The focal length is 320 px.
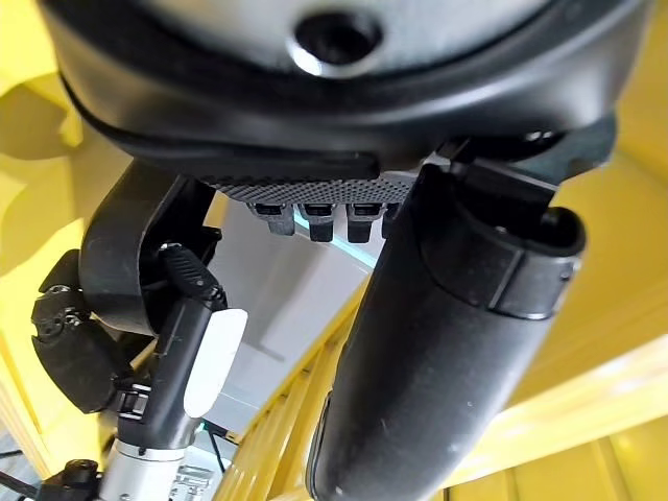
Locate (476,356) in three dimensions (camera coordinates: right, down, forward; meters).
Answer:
(0.027, 0.020, 0.068)

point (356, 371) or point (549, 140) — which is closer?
point (549, 140)

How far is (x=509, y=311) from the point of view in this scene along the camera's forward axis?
0.064m

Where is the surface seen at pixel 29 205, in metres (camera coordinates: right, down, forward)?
(-0.270, -0.049, 0.266)

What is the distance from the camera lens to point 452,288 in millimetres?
64

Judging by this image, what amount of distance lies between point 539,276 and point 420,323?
25 millimetres

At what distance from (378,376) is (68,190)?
0.364 m

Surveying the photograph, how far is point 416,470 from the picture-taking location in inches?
3.29

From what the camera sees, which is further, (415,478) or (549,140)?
(415,478)

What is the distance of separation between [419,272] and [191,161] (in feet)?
0.166

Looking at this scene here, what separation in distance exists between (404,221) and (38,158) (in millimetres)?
329

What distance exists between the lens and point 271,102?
5.0 centimetres

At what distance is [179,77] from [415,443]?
0.090 metres

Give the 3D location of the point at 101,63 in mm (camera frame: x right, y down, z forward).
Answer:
(-37, -30, 47)

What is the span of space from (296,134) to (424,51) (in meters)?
0.023

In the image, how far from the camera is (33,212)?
274mm

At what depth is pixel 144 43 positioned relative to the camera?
45mm

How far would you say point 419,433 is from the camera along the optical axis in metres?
0.078

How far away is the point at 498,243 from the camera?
2.30 inches

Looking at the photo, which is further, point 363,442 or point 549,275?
point 363,442

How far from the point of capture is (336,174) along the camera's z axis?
0.066 metres
